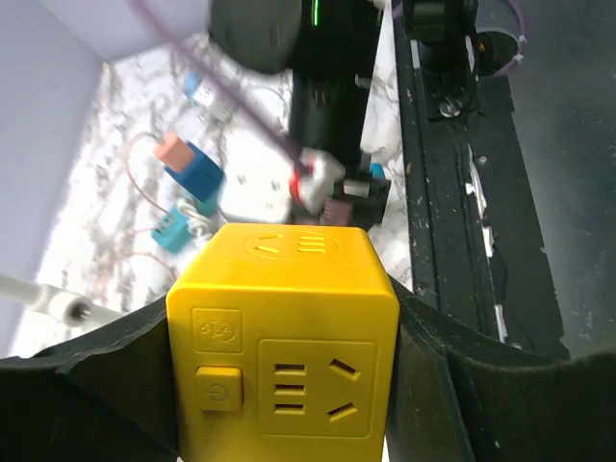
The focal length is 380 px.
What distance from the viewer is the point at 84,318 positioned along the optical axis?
0.450m

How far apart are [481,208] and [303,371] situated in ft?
1.455

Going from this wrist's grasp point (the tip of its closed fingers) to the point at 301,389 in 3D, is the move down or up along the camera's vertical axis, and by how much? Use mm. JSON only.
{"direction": "down", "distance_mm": 21}

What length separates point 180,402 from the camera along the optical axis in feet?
0.325

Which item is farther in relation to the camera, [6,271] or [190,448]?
[6,271]

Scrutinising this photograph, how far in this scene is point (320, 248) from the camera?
12.0 cm

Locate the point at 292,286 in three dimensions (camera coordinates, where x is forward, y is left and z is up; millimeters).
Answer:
(93, 5, -12)

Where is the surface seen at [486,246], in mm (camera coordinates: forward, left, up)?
(457, -214, -14)

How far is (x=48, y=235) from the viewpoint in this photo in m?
0.768

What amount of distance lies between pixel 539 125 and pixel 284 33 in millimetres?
443

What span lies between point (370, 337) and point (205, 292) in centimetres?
4.2

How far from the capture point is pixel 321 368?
95 mm

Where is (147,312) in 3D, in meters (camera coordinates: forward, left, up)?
(0.102, 0.044, -0.021)

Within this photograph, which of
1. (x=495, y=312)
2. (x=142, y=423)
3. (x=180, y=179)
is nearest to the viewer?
(x=142, y=423)

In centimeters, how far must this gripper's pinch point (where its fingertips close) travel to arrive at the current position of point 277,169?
7.8

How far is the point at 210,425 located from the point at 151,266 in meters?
0.588

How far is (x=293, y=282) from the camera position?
0.095 metres

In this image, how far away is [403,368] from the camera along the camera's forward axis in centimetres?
9.8

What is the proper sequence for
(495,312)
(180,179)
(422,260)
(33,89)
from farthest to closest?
(33,89) > (180,179) > (422,260) > (495,312)

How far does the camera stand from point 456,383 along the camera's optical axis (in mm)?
64

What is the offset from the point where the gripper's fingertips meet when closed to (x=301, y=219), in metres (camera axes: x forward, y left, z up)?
(0.061, -0.001, 0.027)

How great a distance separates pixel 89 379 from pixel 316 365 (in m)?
0.050

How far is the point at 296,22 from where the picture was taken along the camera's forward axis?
0.175m

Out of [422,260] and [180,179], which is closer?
[422,260]

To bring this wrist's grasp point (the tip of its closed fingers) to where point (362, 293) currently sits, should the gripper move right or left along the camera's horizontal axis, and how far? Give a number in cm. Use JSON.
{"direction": "right", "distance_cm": 1.9}

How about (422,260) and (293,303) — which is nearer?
(293,303)

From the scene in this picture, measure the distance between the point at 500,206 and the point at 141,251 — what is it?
0.568 meters
